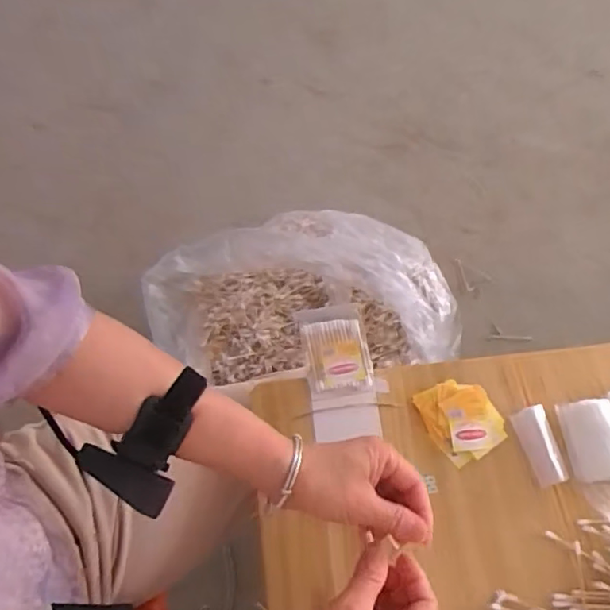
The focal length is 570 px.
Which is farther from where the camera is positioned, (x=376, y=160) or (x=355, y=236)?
(x=376, y=160)

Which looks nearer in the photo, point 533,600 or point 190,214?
point 533,600

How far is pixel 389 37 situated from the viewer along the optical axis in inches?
51.94

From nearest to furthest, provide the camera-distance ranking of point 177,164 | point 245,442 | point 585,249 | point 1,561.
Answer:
1. point 1,561
2. point 245,442
3. point 585,249
4. point 177,164

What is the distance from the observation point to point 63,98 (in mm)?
1410

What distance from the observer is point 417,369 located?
54.2 cm

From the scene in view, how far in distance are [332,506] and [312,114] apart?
115.2 centimetres

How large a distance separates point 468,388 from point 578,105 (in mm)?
1093

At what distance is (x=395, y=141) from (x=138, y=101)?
2.167 feet

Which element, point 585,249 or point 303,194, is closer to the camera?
point 585,249

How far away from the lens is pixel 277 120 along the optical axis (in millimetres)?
1376

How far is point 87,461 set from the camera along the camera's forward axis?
39.3cm

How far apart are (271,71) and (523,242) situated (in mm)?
727

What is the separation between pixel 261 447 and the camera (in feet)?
1.26

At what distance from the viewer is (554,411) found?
517 mm

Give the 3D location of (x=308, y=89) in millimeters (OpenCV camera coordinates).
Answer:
(9, -519, 1370)

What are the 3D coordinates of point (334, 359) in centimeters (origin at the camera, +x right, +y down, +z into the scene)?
(2.8, 5.2, 54.2)

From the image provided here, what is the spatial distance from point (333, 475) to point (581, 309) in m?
0.84

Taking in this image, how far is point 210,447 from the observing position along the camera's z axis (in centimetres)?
38.3

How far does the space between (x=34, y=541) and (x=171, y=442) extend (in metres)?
0.10

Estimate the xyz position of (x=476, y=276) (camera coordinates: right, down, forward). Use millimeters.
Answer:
(335, -57, 1113)

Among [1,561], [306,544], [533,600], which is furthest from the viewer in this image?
[306,544]

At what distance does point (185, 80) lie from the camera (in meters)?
1.46
